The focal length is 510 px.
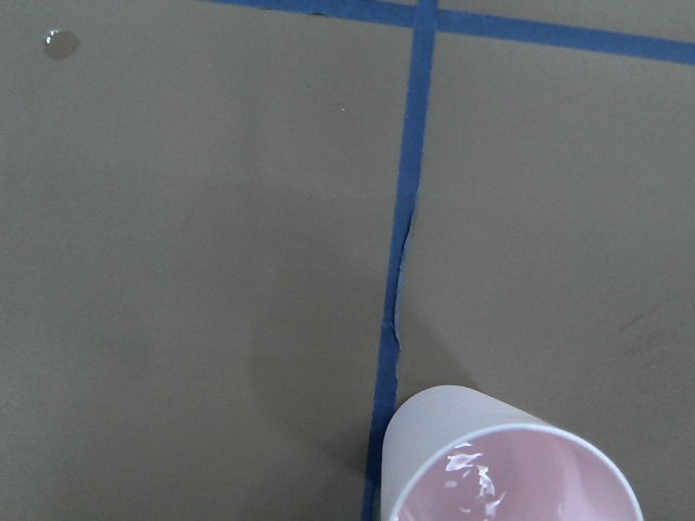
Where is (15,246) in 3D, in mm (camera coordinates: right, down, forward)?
(-143, -7, 216)

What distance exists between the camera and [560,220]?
227mm

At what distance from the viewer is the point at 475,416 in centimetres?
17.4

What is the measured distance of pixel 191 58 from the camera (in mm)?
218

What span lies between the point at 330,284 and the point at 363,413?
2.31 inches

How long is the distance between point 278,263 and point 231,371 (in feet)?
0.17

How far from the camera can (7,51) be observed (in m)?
0.21

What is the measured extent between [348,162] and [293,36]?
0.195 feet

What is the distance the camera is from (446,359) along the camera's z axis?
0.740 ft

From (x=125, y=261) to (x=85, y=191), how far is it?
34 mm

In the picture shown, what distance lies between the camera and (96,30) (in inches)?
8.50

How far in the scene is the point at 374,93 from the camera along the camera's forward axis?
0.22 m

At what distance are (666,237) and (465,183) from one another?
0.10m

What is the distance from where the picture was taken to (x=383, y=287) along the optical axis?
0.734 feet

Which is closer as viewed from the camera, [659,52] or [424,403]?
[424,403]

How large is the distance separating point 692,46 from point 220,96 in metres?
0.21

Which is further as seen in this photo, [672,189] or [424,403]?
[672,189]

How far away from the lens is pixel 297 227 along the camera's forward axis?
22.1cm

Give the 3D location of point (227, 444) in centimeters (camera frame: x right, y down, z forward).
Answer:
(-5.3, 7.9, 22.2)

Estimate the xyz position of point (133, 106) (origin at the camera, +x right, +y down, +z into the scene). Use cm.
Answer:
(-9.3, -6.7, 21.7)
